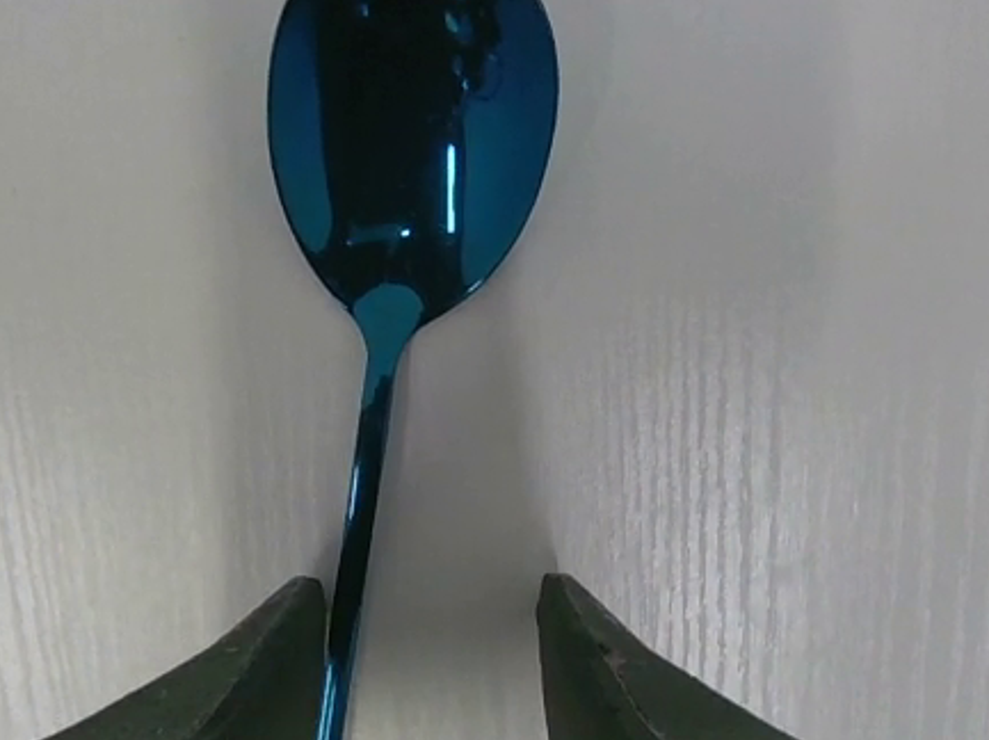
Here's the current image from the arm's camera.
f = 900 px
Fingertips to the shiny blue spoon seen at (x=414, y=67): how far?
8.0 centimeters
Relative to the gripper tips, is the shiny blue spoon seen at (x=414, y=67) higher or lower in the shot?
higher
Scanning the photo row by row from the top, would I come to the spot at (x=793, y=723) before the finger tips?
no
